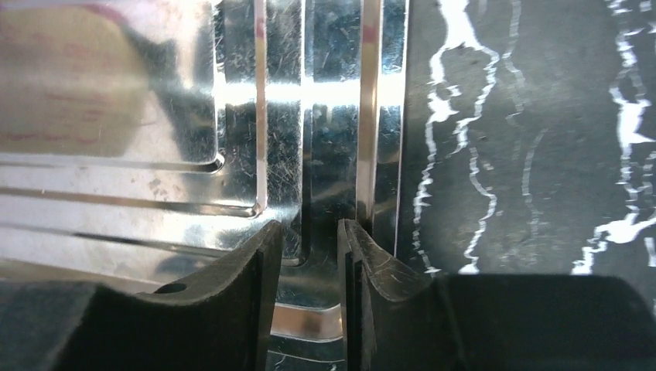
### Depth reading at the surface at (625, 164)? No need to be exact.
12 cm

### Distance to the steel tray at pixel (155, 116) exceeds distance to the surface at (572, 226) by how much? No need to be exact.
4 cm

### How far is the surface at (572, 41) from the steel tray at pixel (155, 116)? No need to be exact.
18 cm

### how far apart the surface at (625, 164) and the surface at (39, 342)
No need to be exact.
16 cm

